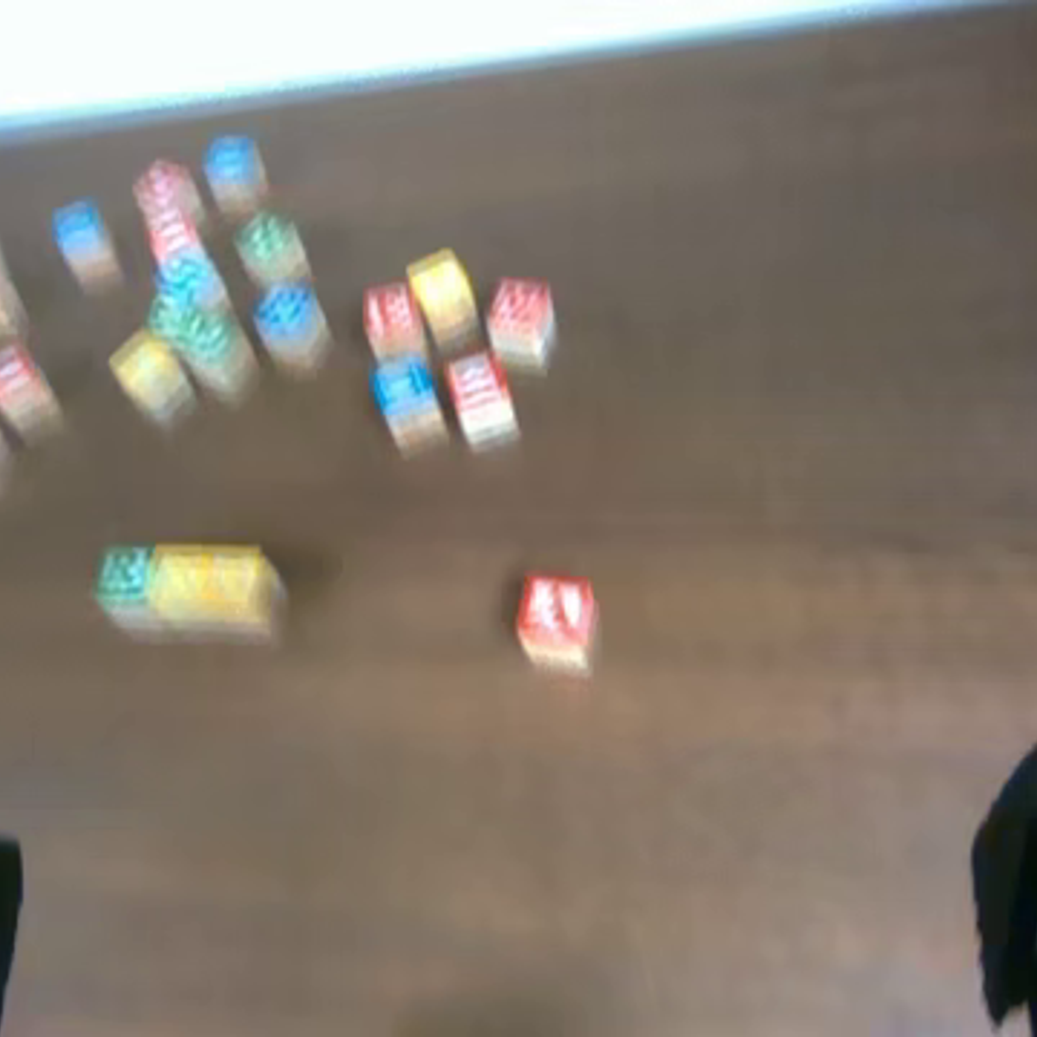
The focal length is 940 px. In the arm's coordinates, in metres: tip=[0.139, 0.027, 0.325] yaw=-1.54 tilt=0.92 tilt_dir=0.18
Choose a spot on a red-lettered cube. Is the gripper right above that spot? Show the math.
Red-lettered cube: pixel (560, 600)
Going straight down, the gripper lands at: (607, 964)
Gap right in the image ≈ -0.010 m
Gap up in the image ≈ 0.153 m
Image right, in the arm's axes = (cos(yaw), sin(yaw)) = (cos(-1.54), sin(-1.54)) = (0.031, -1.000)
Image up, in the arm's axes = (-sin(yaw), cos(yaw)) = (1.000, 0.031)
Move = gap right * image right + gap up * image up = -0.010 * (0.031, -1.000) + 0.153 * (1.000, 0.031) = (0.153, 0.015) m
New position = tip + move = (0.139, 0.027) + (0.153, 0.015) = (0.292, 0.042) m
Distance to move = sqrt(0.153^2 + 0.015^2) = 0.154 m
Lined up (within 0.02 m)? 0.154 >= 0.02, so no
